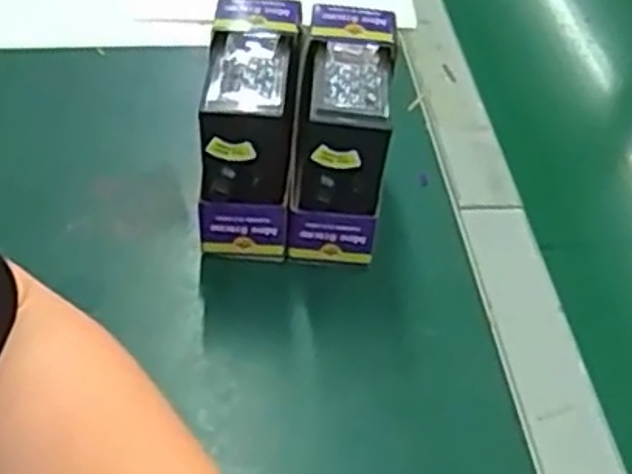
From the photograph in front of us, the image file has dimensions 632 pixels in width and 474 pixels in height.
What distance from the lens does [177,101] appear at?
578mm

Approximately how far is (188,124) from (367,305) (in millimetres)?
161

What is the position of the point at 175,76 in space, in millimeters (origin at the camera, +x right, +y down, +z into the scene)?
(-89, -101, 586)

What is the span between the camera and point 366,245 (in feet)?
1.599

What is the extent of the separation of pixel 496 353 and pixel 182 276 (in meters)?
0.165

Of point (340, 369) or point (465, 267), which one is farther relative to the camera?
point (465, 267)

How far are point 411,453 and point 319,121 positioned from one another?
0.157 meters

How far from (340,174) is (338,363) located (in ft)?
0.300

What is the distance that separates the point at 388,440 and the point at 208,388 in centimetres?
8.7

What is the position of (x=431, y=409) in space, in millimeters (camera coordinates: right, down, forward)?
(54, 80, 447)

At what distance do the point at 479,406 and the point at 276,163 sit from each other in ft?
0.495

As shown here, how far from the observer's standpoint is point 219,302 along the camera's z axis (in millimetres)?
485

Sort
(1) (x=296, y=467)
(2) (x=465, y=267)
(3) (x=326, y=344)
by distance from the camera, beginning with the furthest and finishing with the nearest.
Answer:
(2) (x=465, y=267) → (3) (x=326, y=344) → (1) (x=296, y=467)

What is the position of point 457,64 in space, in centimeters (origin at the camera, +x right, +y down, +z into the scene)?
(9.7, -11.8, 63.2)

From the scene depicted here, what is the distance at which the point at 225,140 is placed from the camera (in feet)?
1.473

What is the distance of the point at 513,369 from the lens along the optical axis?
0.469 meters

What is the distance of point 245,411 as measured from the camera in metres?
0.439

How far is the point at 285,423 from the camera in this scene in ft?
1.433

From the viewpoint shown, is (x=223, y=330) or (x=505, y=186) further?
(x=505, y=186)

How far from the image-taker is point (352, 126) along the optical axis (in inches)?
17.37

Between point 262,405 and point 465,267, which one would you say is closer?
point 262,405

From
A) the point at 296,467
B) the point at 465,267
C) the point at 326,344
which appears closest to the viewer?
the point at 296,467

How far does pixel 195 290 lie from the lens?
48.7cm
